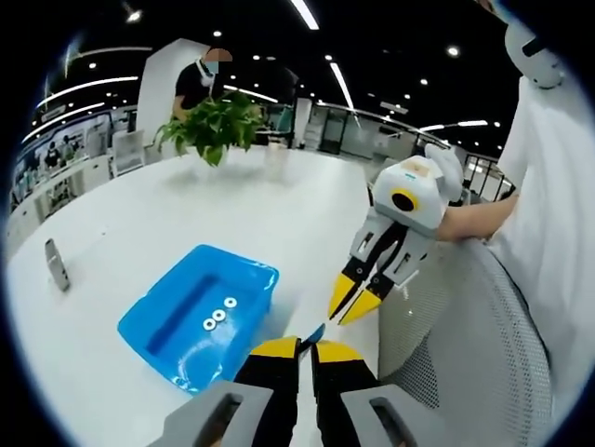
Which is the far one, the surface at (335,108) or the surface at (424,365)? I'd go with the surface at (335,108).
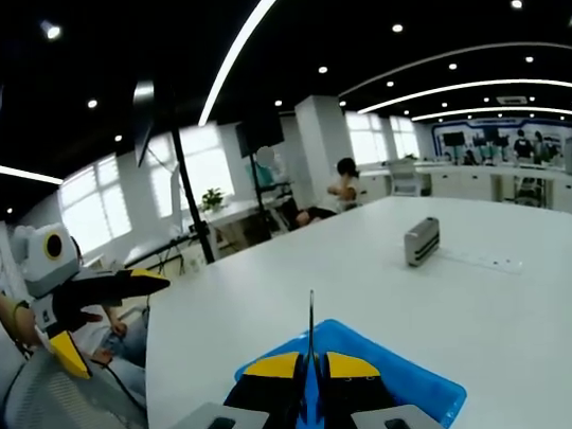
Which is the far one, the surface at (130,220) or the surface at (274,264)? I'd go with the surface at (130,220).
